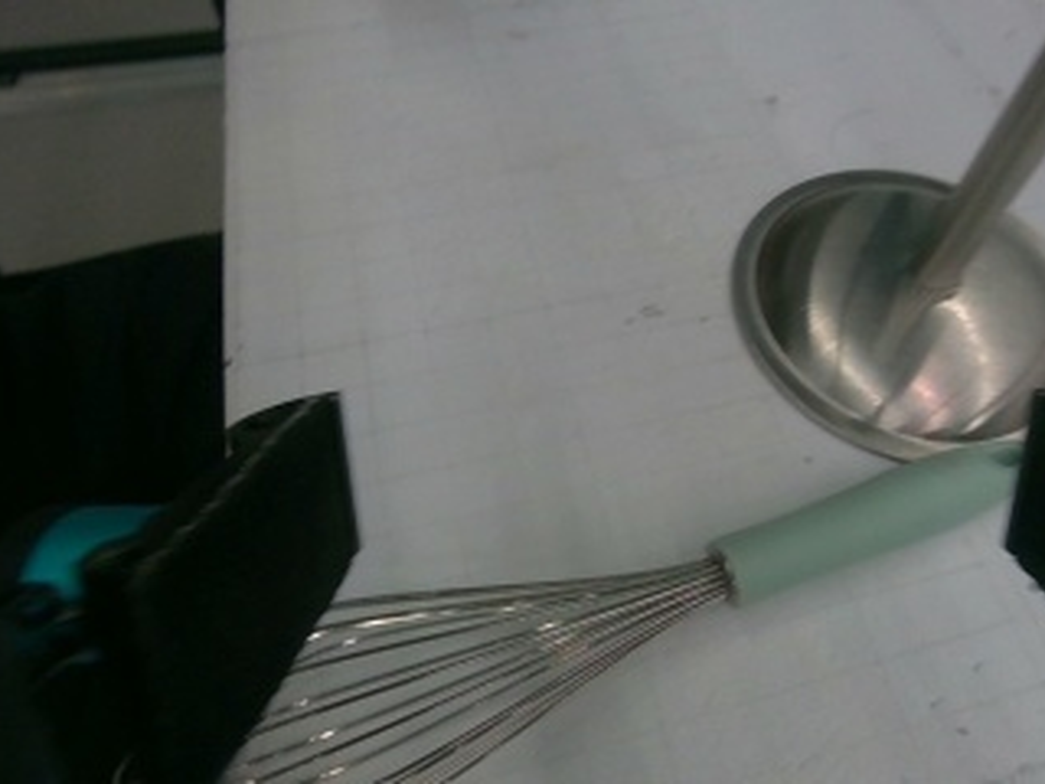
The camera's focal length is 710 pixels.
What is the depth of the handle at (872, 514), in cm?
22.4
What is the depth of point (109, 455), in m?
0.374
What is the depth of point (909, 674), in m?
0.217
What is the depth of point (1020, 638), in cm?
22.3
